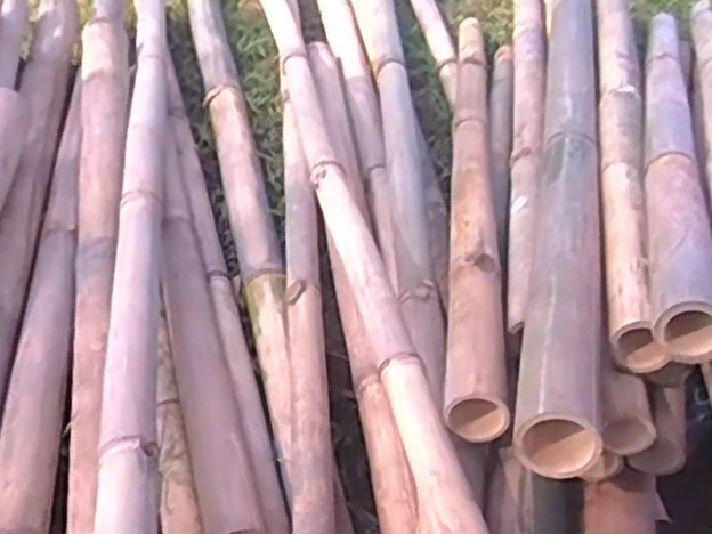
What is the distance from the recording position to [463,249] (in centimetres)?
91.3

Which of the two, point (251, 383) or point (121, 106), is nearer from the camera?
point (251, 383)

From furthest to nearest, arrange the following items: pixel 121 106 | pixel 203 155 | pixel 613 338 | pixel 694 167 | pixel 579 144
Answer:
1. pixel 203 155
2. pixel 121 106
3. pixel 579 144
4. pixel 694 167
5. pixel 613 338

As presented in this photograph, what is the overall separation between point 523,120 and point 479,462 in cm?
63.2

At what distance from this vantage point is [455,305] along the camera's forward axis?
81.4 cm

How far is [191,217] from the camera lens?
4.190ft

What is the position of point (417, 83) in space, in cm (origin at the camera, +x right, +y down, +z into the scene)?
(11.9, -34.3, 154.5)

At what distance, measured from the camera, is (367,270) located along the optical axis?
34.70 inches

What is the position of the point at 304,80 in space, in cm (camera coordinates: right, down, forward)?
(-7.6, -28.7, 129.0)

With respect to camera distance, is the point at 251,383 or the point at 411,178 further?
the point at 411,178

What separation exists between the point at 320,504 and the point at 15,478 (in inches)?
13.20

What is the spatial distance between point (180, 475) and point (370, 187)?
1.835 ft

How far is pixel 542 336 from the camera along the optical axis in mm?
666

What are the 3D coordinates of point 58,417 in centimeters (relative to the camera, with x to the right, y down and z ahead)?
(-34.5, 17.8, 99.0)

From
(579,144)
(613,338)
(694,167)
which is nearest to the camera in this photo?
(613,338)

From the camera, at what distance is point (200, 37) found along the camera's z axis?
5.698 ft

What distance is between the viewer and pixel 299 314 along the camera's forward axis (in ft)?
3.467

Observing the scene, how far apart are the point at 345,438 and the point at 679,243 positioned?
1.728ft

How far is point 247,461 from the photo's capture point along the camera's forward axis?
904 mm

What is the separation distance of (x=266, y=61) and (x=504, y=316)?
1.090 meters

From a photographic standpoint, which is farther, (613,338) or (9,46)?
(9,46)

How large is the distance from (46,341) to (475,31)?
983 millimetres

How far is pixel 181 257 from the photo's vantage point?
3.843 ft
